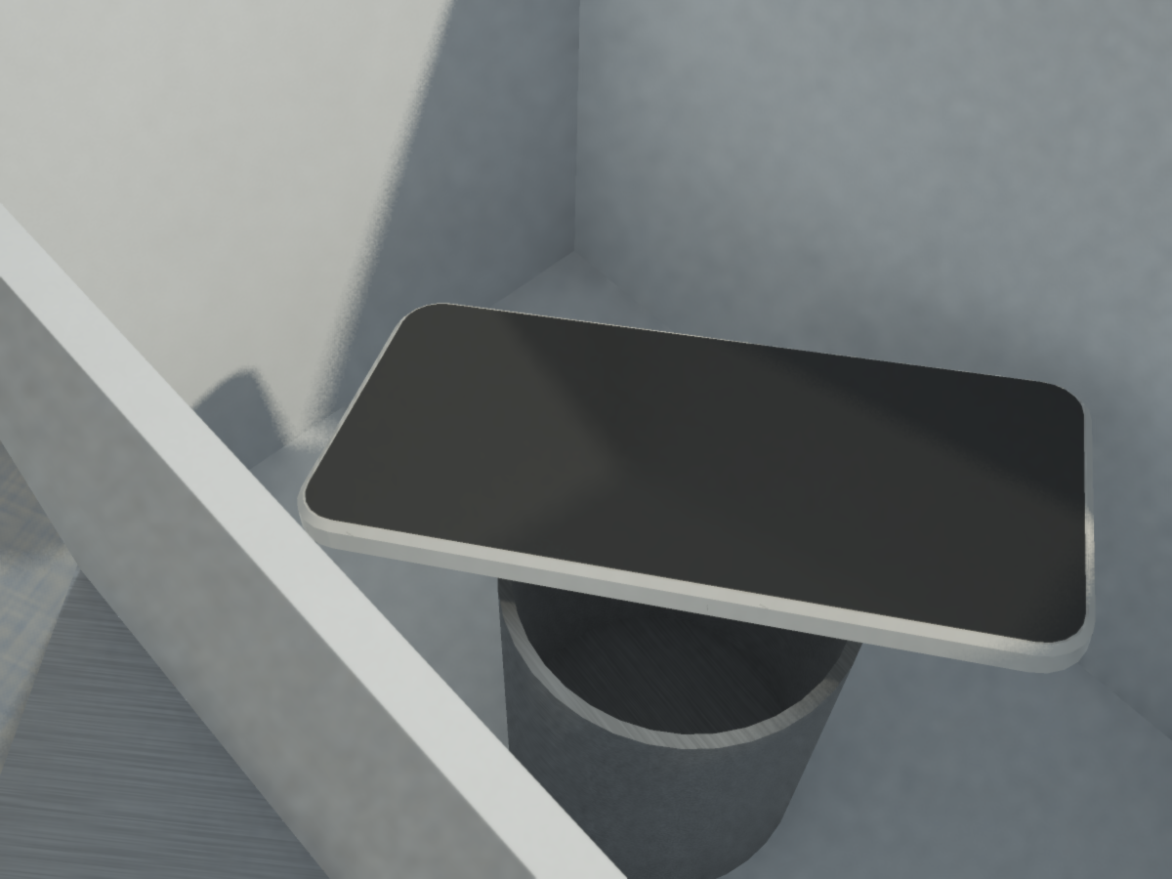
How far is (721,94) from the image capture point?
1.143 feet

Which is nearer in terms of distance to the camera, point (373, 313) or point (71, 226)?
point (71, 226)

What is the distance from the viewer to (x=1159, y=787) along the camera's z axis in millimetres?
353

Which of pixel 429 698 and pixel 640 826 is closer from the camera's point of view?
pixel 429 698

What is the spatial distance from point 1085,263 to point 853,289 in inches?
3.01

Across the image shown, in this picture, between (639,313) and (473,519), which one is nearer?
(473,519)

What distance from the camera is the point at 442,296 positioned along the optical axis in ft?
1.374

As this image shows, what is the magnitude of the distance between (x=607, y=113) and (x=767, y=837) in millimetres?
213

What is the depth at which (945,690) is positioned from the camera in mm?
368

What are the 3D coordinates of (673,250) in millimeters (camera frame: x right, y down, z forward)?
(28, -60, 410)

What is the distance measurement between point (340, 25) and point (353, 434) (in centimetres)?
10.3

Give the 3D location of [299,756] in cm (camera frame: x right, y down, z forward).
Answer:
(-4.9, 5.4, 22.1)

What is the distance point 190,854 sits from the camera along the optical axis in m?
0.340

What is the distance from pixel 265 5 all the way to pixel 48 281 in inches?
6.02

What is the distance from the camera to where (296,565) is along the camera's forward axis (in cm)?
14.1

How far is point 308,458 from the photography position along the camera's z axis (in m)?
0.407

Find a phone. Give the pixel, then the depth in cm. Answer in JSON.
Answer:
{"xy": [724, 481], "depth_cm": 26.9}

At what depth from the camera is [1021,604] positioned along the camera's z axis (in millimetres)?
243
